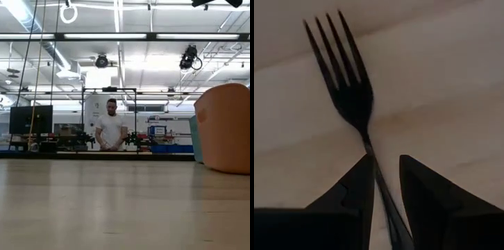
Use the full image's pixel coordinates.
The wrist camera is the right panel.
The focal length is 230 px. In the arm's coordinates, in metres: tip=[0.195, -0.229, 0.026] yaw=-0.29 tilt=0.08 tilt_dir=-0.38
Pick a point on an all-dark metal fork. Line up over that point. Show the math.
All-dark metal fork: at (346, 90)
Where the gripper would land: (379, 135)
Gap right in the picture ≈ -0.020 m
Gap up in the picture ≈ 0.031 m
Picture right, in the arm's axes = (cos(yaw), sin(yaw)) = (cos(-0.29), sin(-0.29)) = (0.958, -0.286)
Picture up, in the arm's axes = (-sin(yaw), cos(yaw)) = (0.286, 0.958)
Move = gap right * picture right + gap up * picture up = -0.020 * (0.958, -0.286) + 0.031 * (0.286, 0.958) = (-0.010, 0.035) m
Target = tip + move = (0.195, -0.229) + (-0.010, 0.035) = (0.185, -0.194) m
Length of the move = sqrt((-0.010)^2 + 0.035^2) = 0.036 m
Lined up before moving (within 0.02 m)? 0.036 >= 0.02, so no
